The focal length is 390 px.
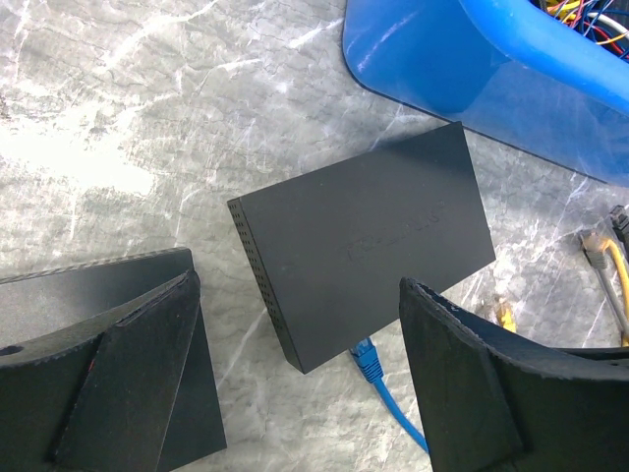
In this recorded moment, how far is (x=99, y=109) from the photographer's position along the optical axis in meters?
0.181

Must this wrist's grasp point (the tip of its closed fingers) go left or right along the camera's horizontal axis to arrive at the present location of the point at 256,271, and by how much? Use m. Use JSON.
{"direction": "left", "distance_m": 0.025}

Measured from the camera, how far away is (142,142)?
0.190 meters

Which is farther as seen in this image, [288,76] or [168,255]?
[288,76]

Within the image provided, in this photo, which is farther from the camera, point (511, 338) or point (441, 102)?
point (441, 102)

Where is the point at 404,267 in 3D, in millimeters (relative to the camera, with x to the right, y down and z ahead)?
(55, 18, 231)

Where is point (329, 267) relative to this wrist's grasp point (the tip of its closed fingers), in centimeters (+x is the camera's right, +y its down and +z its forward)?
(1.5, -0.2, 5.9)

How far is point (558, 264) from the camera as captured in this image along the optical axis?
0.340 meters

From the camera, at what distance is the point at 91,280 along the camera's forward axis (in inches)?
6.25

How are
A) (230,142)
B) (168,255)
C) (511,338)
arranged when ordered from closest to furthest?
1. (511,338)
2. (168,255)
3. (230,142)

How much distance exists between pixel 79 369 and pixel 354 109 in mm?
213

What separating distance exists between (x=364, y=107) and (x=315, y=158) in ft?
0.163

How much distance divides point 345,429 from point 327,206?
0.473 feet

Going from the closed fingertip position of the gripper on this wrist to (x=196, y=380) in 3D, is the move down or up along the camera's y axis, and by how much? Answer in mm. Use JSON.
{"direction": "down", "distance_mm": 48}

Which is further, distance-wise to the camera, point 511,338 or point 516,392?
point 511,338

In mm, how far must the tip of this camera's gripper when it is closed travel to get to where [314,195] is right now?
68

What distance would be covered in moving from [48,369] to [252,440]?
0.177m

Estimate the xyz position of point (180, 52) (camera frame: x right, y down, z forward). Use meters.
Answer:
(-0.069, -0.096, 0.197)

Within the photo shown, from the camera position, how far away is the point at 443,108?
0.813 feet

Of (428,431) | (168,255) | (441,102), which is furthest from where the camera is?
(441,102)

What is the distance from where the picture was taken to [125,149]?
187 mm

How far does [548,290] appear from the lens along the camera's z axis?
13.14 inches

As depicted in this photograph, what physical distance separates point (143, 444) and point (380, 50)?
197 millimetres

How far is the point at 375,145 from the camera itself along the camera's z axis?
9.90 inches

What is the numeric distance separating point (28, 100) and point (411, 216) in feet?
0.663

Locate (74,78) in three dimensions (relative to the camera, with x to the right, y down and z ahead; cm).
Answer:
(-11.1, -7.4, 17.7)

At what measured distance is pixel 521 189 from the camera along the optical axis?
316 mm
